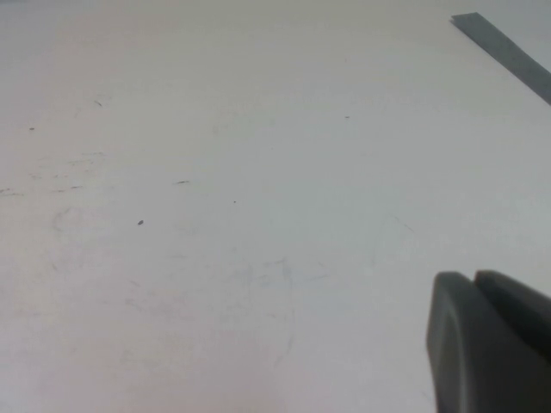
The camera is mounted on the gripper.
Input: Is pixel (503, 35) more than 120 cm from where the picture was taken? (yes/no)
Output: no
Input: closer one? pixel (147, 258) / pixel (131, 84)
Output: pixel (147, 258)
Input: distance camera pixel (332, 155)
Report lengths in cm. Leave out the unit.
Output: 38.8
